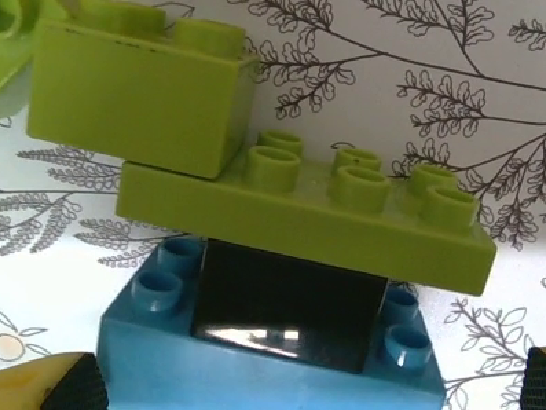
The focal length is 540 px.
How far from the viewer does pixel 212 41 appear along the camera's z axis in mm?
88

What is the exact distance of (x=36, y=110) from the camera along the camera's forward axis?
0.09 meters

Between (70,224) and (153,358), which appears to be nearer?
(153,358)

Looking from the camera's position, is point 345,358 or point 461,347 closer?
point 345,358

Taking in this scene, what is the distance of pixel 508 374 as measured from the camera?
129 millimetres

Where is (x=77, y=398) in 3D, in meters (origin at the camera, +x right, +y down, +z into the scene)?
(-0.031, 0.031, 0.090)

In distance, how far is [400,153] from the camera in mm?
115

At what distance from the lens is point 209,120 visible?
0.09 metres

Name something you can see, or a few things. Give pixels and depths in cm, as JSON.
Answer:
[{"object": "green block", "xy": [317, 213], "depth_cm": 8.7}]

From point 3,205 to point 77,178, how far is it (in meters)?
0.02

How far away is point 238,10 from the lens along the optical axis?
0.356 ft

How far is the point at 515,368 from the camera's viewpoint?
128 mm

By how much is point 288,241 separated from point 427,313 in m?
0.05

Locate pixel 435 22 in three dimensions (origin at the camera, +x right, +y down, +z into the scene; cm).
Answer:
(3.3, -3.7, 10.5)

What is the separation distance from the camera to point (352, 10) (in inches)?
4.18

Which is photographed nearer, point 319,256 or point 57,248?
point 319,256

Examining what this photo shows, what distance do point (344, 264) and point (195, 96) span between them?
0.119 ft

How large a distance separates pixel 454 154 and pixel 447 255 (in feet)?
0.11
